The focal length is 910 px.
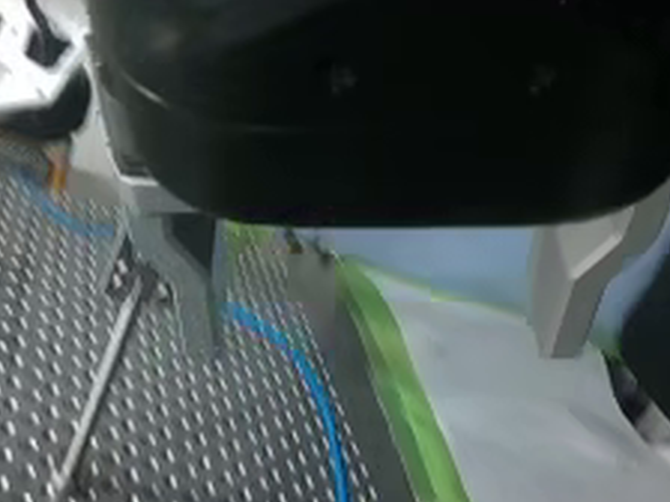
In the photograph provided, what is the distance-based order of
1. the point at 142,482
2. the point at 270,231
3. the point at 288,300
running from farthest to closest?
the point at 270,231
the point at 288,300
the point at 142,482

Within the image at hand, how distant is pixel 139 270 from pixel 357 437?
23.2 centimetres

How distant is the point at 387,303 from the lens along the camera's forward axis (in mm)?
770

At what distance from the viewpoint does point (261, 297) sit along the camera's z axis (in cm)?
67.6

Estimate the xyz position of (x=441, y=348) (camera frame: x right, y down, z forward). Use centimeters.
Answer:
(8.6, 7.8, 73.1)

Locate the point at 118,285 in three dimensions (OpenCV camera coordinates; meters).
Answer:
(-0.089, 0.014, 0.369)

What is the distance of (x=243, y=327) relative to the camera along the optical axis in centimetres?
62.1

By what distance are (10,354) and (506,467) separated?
33.0 centimetres

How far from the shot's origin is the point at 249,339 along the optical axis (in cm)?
61.0

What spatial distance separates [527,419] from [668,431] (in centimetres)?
20.0

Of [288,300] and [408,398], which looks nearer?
[408,398]

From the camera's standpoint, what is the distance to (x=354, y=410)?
0.58m

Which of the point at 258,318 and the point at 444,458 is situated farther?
the point at 258,318

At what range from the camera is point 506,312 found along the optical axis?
0.89 metres

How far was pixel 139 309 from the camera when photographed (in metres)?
0.38

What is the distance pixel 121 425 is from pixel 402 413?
207 mm

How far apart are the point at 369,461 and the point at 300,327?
0.15m

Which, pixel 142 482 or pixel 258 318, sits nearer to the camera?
pixel 142 482

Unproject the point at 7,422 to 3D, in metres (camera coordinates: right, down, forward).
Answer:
(-0.159, 0.083, 0.434)

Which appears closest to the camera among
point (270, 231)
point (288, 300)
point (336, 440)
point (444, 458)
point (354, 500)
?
point (354, 500)

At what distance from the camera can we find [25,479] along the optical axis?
1.326 ft

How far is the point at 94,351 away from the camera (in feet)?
1.71

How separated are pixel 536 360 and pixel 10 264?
1.532ft
